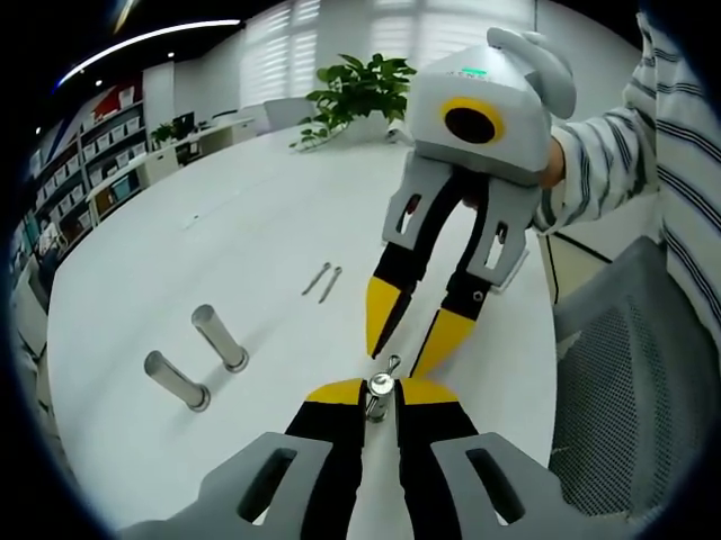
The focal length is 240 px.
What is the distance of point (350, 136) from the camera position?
0.75 metres

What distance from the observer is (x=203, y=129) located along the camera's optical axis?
7.308ft

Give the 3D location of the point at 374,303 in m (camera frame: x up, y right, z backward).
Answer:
(-0.016, -0.001, -0.139)

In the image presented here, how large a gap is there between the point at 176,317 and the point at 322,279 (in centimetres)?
18.1

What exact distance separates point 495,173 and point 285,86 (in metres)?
3.53

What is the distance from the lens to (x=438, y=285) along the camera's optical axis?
26.0 cm

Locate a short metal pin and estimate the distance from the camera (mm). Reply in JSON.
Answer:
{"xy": [382, 396], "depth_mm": 114}

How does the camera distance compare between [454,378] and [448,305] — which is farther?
[454,378]

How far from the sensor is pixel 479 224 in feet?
0.41

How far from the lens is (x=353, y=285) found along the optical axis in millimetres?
251

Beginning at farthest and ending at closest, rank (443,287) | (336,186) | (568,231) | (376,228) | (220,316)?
(568,231), (336,186), (376,228), (443,287), (220,316)

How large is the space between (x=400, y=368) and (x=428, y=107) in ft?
0.59

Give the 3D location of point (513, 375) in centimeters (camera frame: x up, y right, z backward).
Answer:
(-9.1, 12.5, -18.0)

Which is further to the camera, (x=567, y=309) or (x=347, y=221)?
(x=347, y=221)

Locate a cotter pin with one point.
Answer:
[393, 362]

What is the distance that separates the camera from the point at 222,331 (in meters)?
0.14

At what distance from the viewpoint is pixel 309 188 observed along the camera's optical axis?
43.2cm

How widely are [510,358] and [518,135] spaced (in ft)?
0.64

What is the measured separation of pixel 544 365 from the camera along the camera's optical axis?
0.18 m
